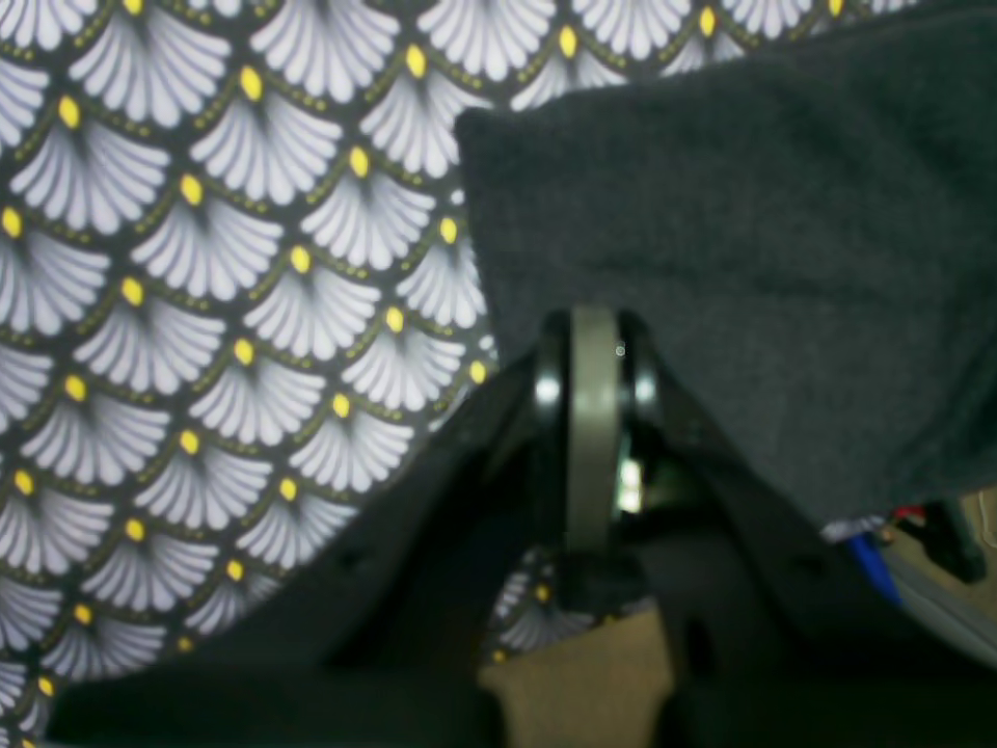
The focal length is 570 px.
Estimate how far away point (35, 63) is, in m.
0.119
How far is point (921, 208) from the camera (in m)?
0.160
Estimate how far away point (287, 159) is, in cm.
13.6
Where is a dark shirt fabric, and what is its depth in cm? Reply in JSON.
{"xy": [867, 206], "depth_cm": 15.4}
